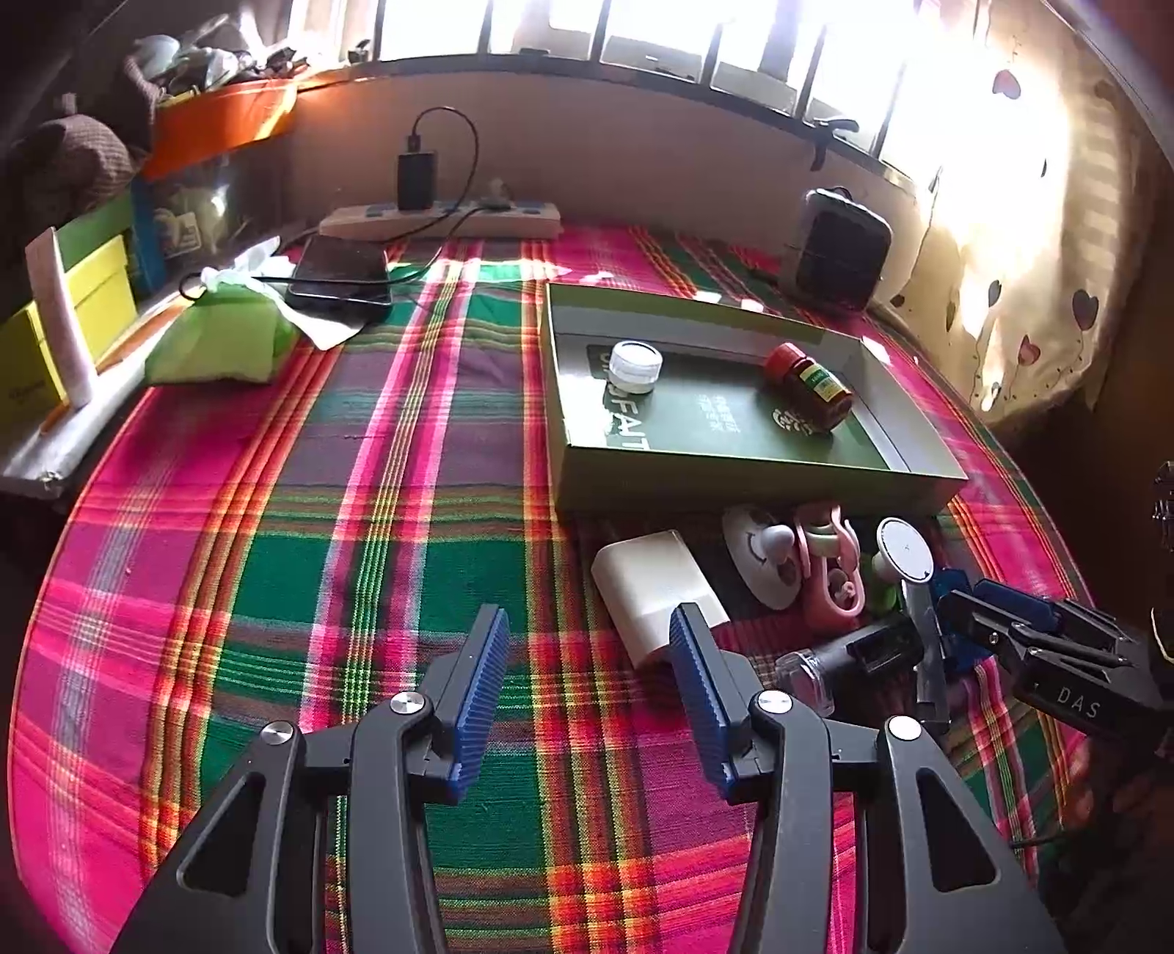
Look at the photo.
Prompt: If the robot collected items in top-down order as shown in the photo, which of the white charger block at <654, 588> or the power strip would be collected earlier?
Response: The power strip

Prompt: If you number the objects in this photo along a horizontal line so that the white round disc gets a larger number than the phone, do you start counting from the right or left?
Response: Left

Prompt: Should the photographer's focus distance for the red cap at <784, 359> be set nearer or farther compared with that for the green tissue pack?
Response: Farther

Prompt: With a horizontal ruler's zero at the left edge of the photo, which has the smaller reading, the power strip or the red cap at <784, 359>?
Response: The power strip

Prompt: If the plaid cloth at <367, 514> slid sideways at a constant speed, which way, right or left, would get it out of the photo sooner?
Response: Left

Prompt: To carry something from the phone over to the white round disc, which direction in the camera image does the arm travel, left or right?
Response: Right

